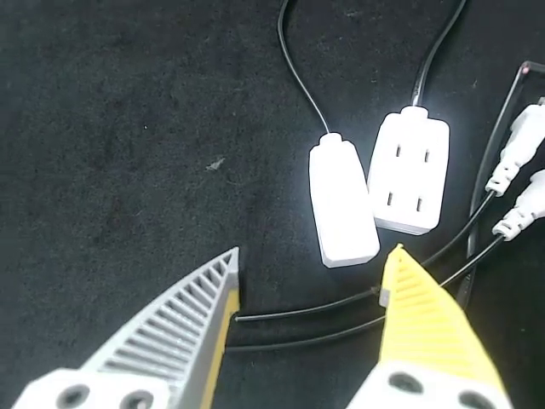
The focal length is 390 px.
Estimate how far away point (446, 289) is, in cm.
16.2
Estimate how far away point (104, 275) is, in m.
0.17
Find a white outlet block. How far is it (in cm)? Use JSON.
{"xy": [410, 161], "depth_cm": 15.7}
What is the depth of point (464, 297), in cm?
16.0
